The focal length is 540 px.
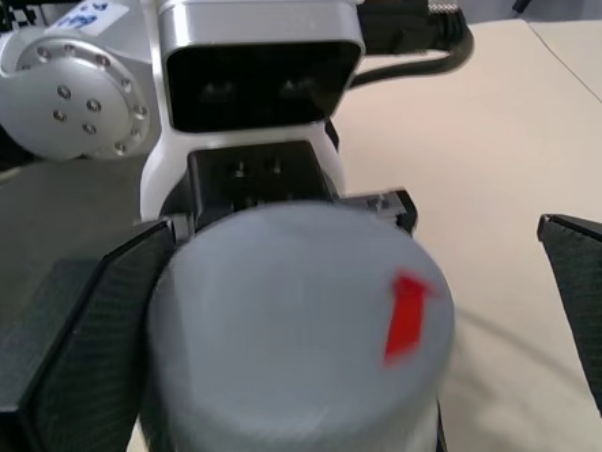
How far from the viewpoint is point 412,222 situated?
15.0 centimetres

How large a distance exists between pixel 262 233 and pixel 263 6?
0.05 meters

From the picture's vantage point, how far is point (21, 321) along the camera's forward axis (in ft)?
0.21

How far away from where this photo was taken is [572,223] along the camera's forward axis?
9.1cm

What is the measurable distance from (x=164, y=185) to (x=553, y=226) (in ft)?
0.36

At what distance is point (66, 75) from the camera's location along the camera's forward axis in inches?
8.05

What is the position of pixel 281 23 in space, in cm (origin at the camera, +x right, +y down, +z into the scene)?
(-0.4, -4.1, 10.5)

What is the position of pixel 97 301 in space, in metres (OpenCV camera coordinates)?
(-0.025, 0.009, 0.069)

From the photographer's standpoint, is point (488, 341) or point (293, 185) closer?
point (293, 185)

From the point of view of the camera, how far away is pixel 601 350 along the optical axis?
82 millimetres

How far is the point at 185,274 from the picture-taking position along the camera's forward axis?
8.8 cm

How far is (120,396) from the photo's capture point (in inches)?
2.92

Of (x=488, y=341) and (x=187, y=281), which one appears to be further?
(x=488, y=341)

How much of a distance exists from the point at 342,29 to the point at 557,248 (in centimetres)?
6.0

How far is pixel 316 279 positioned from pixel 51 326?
0.04m

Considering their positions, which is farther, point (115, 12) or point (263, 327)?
point (115, 12)

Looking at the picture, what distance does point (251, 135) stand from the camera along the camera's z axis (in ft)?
0.47

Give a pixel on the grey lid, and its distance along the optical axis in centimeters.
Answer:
(297, 332), 7.7 centimeters
